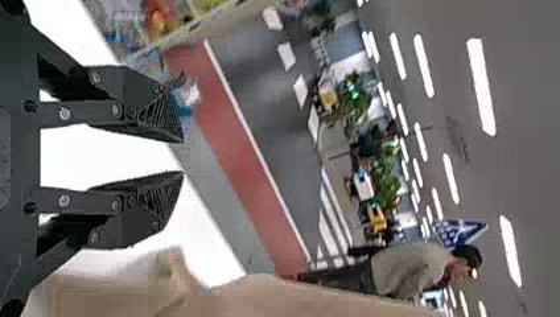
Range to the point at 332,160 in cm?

The camera is 769cm from the point at 332,160.

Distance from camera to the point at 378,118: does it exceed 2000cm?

No

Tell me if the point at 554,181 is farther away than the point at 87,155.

Yes

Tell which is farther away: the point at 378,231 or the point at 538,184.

The point at 378,231, by depth.

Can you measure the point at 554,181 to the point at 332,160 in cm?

roughly 502cm

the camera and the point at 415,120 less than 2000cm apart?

Yes

